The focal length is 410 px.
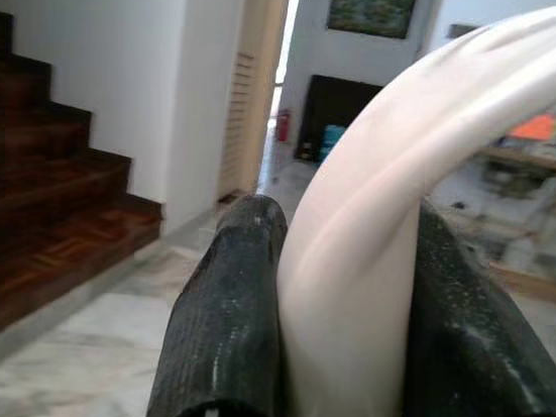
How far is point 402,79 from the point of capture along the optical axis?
2.67 inches

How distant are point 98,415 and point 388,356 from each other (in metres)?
1.069

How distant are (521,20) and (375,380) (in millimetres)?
62

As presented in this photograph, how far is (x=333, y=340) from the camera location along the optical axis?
2.31 inches

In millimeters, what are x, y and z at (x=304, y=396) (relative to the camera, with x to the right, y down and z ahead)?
(4, 28, 62)

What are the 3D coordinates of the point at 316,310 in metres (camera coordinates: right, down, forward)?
(0.005, 0.014, 0.058)

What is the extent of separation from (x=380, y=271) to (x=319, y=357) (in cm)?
1.6

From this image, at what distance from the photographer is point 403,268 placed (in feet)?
0.195

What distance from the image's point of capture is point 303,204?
6.4 centimetres

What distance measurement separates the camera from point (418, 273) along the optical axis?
0.213ft

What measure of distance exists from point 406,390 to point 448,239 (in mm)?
25

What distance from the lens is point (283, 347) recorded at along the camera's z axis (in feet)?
0.202

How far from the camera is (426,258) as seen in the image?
6.6cm

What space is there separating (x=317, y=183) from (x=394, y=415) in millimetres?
38

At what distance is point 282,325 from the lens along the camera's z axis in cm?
6.1

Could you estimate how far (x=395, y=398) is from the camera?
6.4 cm

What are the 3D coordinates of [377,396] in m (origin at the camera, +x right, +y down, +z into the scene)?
(0.015, 0.028, 0.062)
